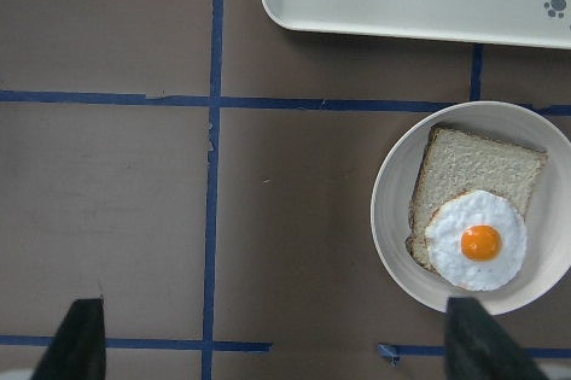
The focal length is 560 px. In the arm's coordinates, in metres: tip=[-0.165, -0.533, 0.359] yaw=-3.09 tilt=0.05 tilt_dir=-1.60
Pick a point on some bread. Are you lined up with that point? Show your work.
Bread: pixel (462, 163)
Where the gripper would land: (241, 150)
Error right in the image ≈ 0.199 m
Error up in the image ≈ -0.012 m
Image right, in the arm's axes = (cos(yaw), sin(yaw)) = (cos(-3.09), sin(-3.09)) = (-0.999, -0.052)
Image up, in the arm's axes = (-sin(yaw), cos(yaw)) = (0.052, -0.999)
Move = error right · image right + error up · image up = 0.199 · (-0.999, -0.052) + (-0.012) · (0.052, -0.999) = (-0.199, 0.002) m
Target = tip + move = (-0.165, -0.533) + (-0.199, 0.002) = (-0.364, -0.531) m
Length of the move = √((-0.199)² + 0.002²) = 0.199 m
Lined up (within 0.02 m)? 0.199 ≥ 0.02, so no
